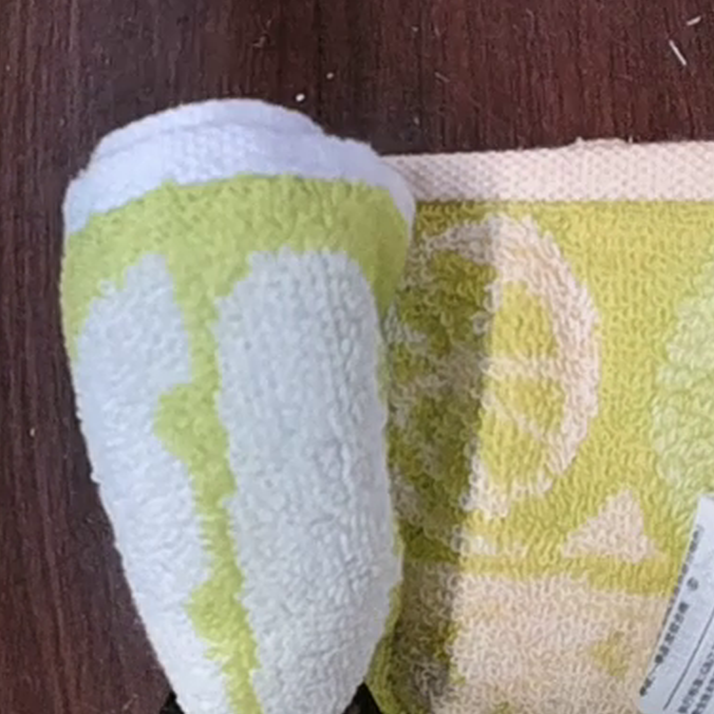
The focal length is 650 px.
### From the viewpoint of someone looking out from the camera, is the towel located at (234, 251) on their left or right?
left

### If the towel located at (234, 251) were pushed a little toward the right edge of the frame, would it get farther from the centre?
no

